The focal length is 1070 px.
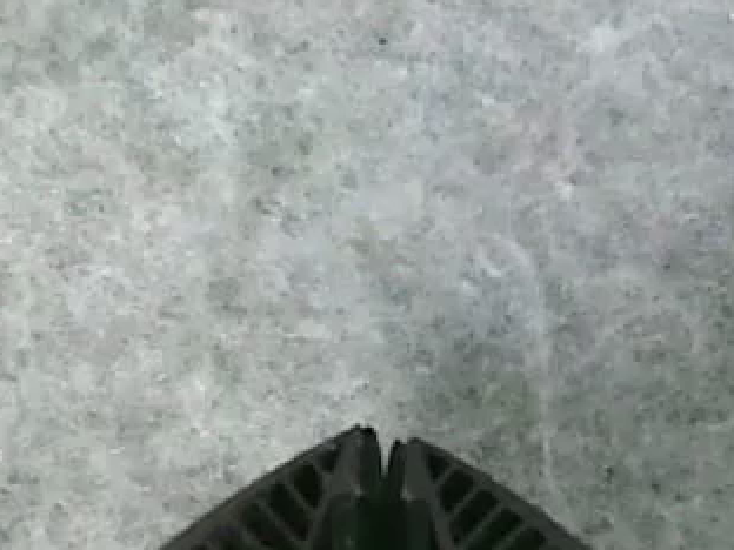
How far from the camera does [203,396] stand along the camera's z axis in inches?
5.65

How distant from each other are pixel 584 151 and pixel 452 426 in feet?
0.132

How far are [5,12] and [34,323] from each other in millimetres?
44

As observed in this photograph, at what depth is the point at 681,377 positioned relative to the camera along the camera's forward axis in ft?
0.443

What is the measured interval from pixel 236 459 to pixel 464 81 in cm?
5.9

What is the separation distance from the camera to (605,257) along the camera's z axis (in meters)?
0.138

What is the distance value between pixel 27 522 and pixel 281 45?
0.238 ft

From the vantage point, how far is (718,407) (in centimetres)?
13.4

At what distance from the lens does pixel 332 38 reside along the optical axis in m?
0.146

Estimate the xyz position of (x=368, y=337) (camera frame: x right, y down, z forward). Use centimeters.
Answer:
(0.0, 0.8, 14.1)

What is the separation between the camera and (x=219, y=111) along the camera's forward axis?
147 mm

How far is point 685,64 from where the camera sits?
0.455 ft

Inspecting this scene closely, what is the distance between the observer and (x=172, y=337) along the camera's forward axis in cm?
14.5

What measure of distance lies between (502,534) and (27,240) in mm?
79

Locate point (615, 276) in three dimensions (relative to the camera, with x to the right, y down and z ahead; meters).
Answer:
(0.032, 0.000, 0.137)

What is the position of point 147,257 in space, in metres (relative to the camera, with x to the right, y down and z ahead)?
(-0.030, -0.002, 0.146)

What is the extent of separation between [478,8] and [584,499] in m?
0.066

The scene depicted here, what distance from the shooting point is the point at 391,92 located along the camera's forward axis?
14.4 centimetres
